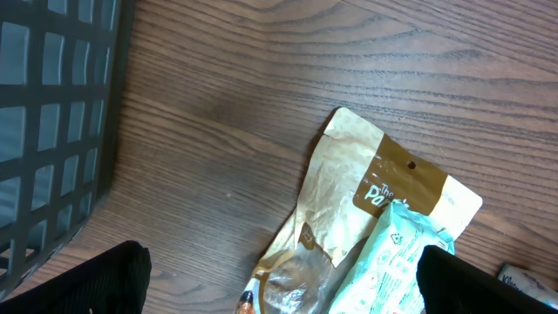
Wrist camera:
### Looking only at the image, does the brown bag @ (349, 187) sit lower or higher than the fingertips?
Higher.

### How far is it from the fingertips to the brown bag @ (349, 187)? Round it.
Around 5 inches.

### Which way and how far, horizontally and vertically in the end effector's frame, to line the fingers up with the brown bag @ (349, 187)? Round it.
2 inches right, 2 inches down.

